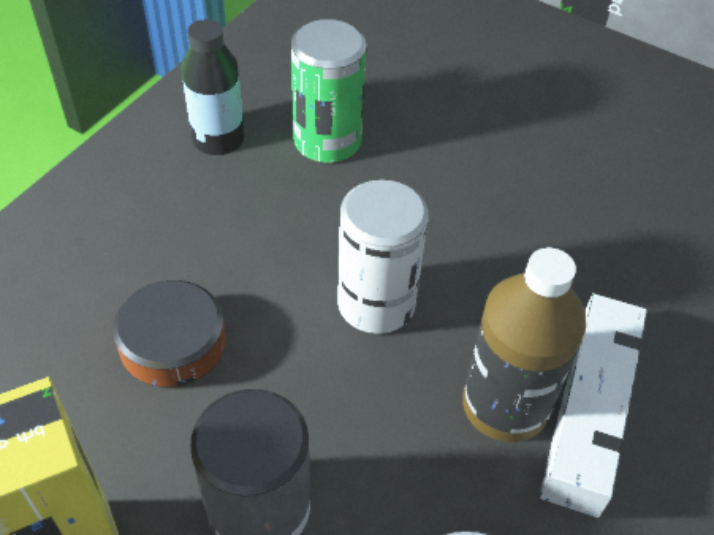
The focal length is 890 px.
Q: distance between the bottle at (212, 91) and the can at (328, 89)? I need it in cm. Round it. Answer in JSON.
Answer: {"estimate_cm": 10}
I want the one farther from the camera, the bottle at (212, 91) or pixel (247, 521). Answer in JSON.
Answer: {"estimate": "bottle at (212, 91)"}
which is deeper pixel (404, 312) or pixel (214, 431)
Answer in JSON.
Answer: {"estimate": "pixel (404, 312)"}
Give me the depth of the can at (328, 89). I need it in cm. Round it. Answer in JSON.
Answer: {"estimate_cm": 78}
